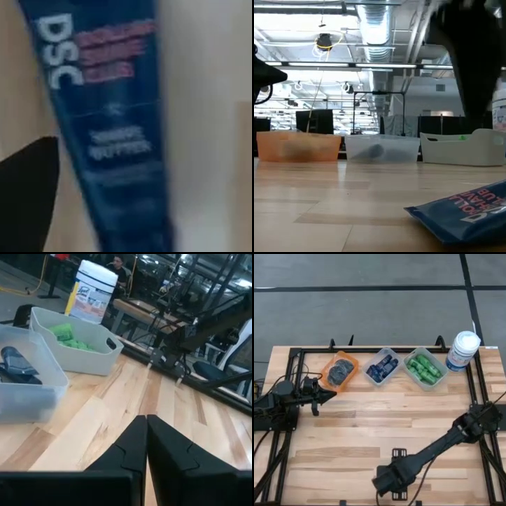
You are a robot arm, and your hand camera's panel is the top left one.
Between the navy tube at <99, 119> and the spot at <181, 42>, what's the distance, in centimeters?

3.8 centimeters

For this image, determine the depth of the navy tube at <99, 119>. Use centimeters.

13.4 centimeters

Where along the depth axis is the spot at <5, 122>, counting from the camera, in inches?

6.1 inches

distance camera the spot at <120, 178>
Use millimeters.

137 millimeters

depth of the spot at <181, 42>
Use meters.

0.143 meters

